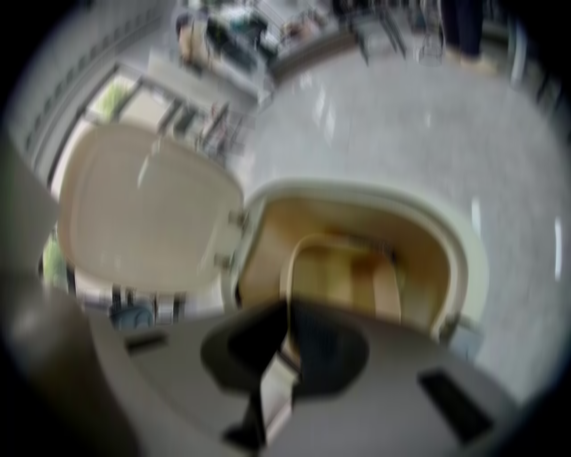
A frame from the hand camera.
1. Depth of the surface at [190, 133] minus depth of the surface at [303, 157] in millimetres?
Close to 903 mm.
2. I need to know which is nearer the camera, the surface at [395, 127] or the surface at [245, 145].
The surface at [395, 127], it seems.
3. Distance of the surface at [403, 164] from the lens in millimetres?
Looks like 367 mm.
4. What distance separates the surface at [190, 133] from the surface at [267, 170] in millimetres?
About 1934 mm, straight-line.
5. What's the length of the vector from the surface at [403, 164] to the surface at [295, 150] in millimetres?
Estimated: 565 mm.
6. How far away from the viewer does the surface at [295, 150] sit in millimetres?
727 mm or so.
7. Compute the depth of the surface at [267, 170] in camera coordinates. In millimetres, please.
The surface at [267, 170] sits about 854 mm away.
